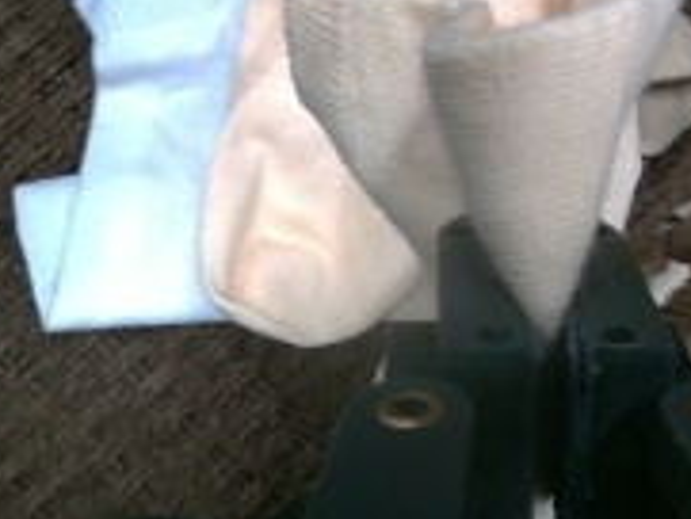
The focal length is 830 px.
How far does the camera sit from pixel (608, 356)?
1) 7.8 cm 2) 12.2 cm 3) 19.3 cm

1

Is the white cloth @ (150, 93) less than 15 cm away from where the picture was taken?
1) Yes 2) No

2

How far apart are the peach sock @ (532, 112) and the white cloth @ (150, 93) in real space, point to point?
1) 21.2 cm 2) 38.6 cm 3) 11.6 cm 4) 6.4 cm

1

